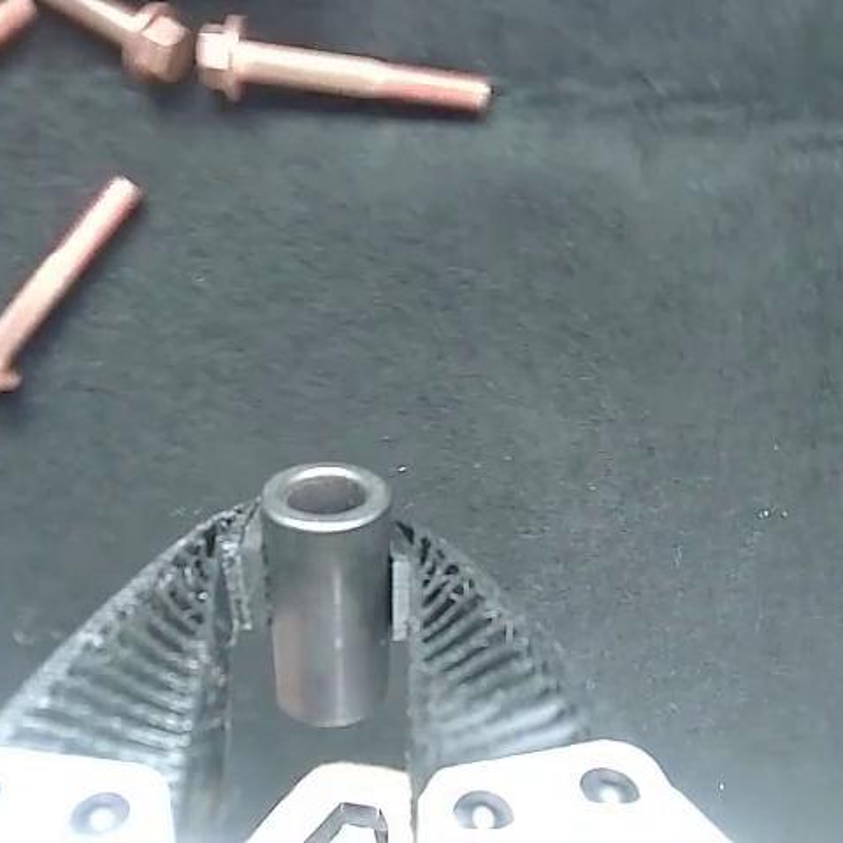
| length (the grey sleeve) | 2 inches |
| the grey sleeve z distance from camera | 5 inches |
